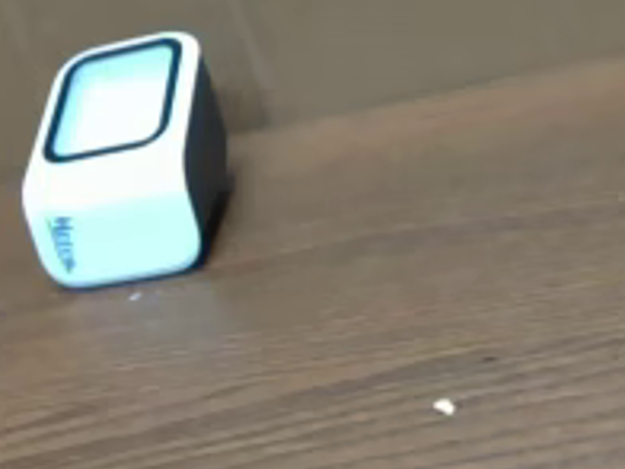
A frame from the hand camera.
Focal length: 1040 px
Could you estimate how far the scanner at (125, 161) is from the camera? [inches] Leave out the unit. 20.3
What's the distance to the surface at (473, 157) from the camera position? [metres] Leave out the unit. 0.551
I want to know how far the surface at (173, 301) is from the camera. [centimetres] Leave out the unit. 51.0
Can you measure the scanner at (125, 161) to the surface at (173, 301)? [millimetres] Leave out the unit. 74
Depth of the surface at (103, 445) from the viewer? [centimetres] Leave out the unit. 42.8
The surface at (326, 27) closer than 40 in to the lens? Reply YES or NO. YES.
